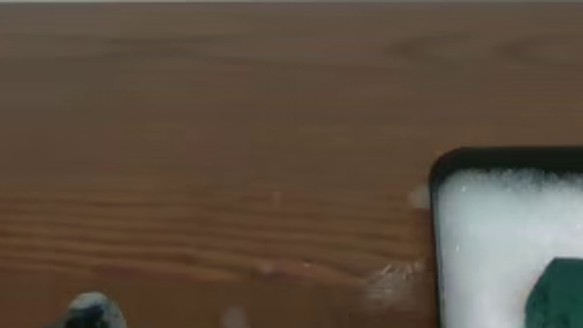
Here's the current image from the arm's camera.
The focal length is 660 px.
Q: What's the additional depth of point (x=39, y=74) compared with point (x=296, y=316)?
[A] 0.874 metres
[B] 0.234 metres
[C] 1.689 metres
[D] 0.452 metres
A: B
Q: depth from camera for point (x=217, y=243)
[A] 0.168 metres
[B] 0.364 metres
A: B
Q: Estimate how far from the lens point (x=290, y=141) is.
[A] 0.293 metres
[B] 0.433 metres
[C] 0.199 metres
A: B
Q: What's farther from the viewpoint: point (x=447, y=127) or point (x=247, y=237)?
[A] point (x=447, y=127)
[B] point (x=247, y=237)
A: A
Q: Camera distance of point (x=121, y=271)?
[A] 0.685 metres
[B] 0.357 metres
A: B
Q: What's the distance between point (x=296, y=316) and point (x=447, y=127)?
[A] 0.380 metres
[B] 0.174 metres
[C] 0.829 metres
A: B
